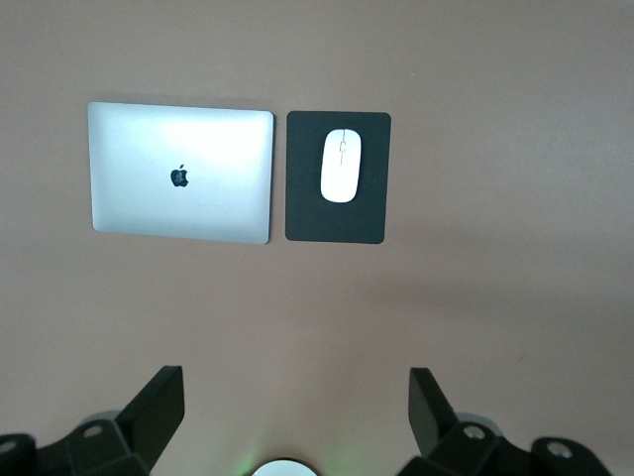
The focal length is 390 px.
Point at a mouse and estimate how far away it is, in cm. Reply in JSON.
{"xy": [342, 146], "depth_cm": 60.1}
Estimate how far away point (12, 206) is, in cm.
65.3
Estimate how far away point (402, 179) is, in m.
0.61
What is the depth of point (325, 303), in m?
0.66
